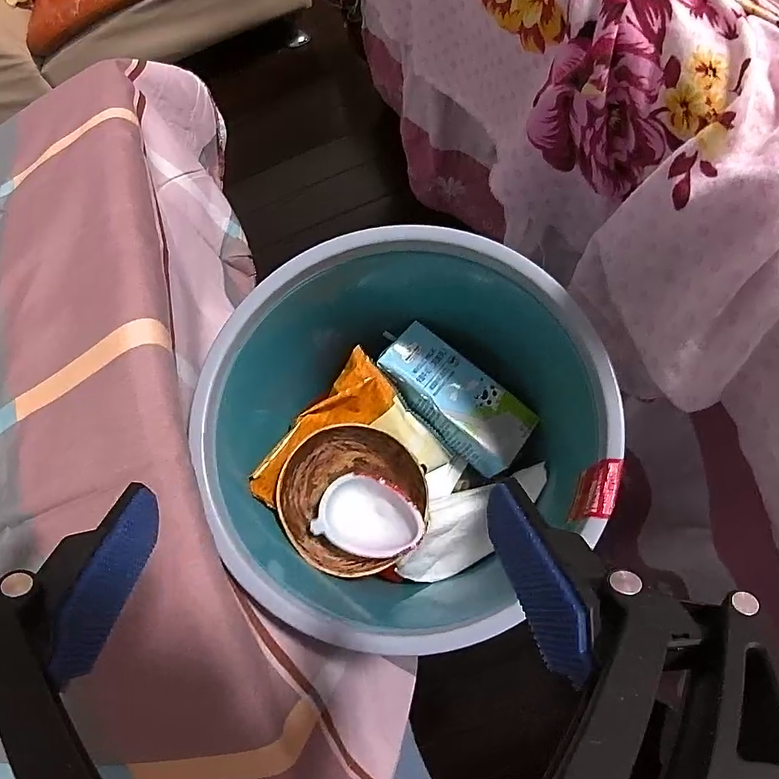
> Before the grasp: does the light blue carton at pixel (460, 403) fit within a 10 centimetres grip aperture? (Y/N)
Y
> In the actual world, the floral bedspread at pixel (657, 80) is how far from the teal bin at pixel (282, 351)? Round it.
Somewhere around 28 centimetres.
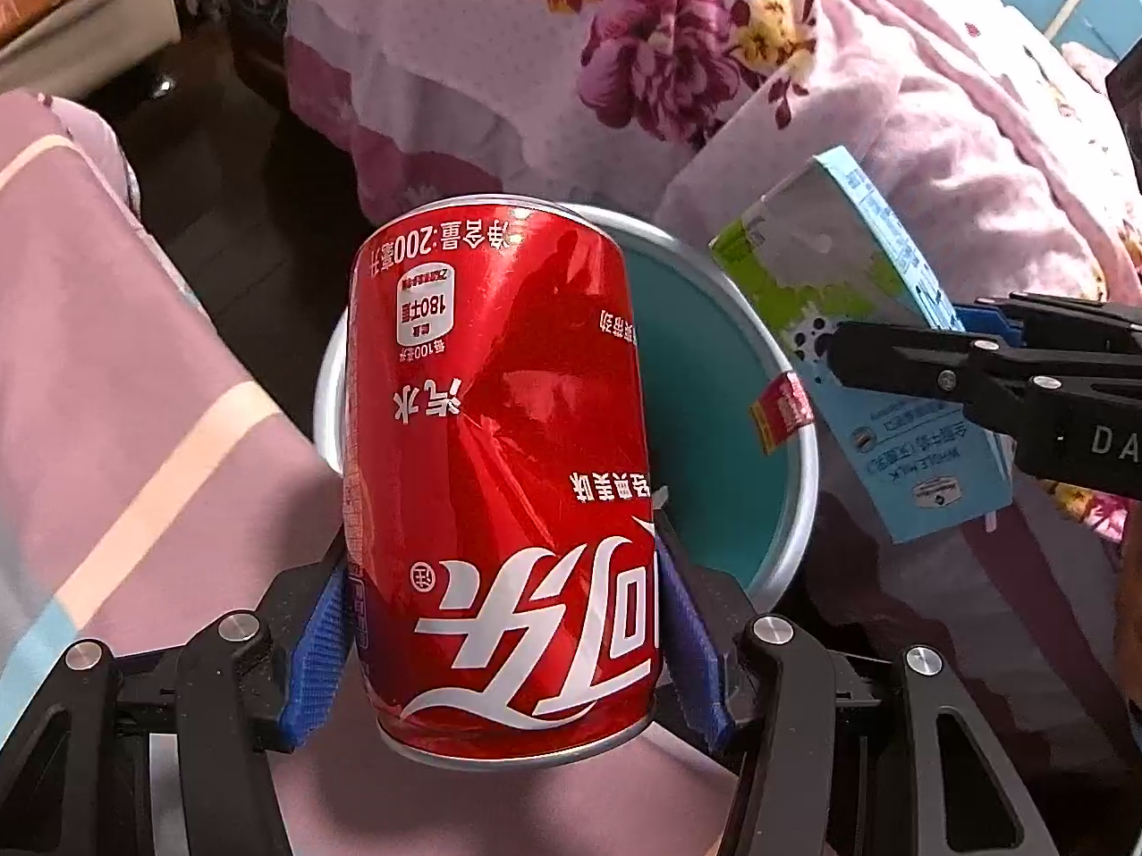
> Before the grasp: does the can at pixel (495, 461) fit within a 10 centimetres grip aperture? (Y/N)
Y
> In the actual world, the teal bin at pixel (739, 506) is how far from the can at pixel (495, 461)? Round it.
Somewhere around 25 centimetres.
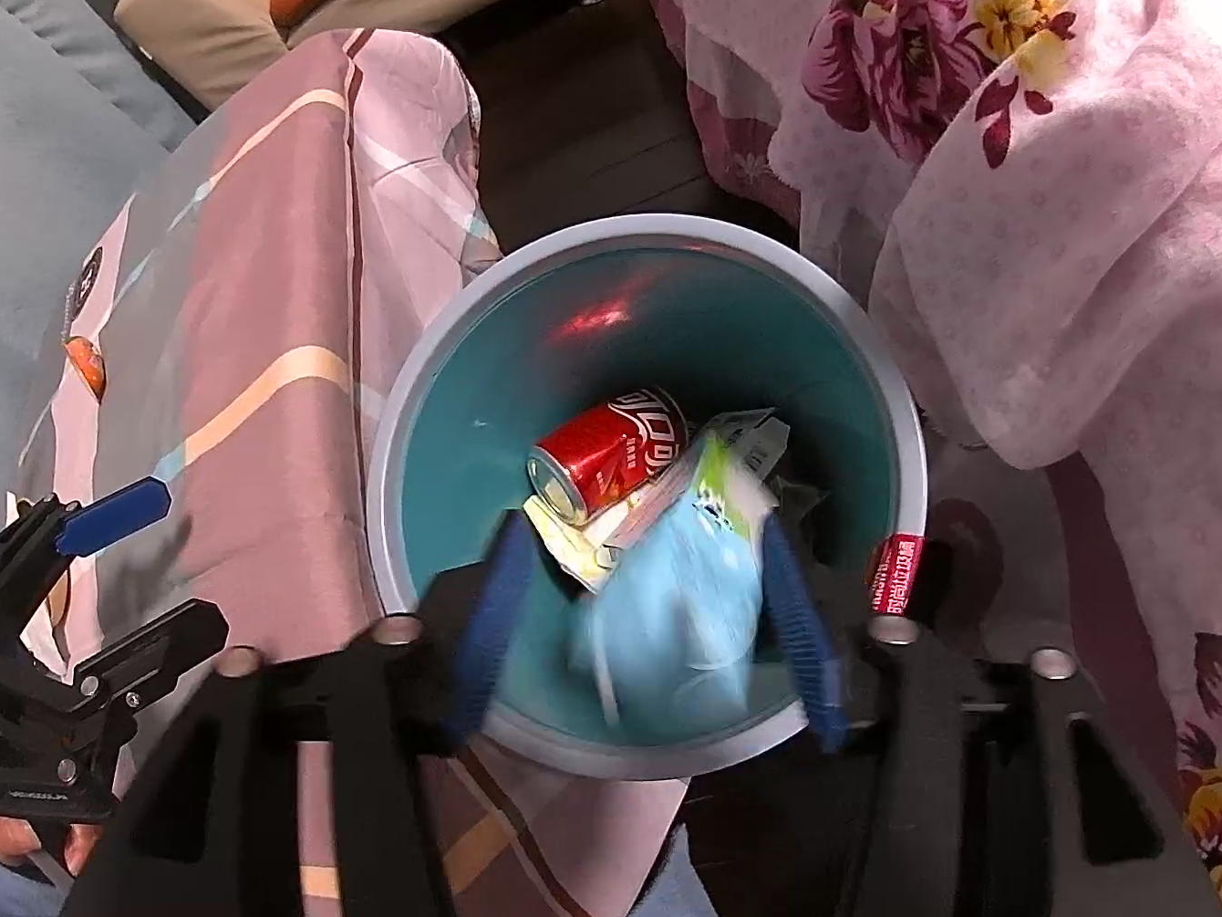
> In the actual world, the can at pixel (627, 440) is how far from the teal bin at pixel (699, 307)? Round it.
Somewhere around 10 centimetres.
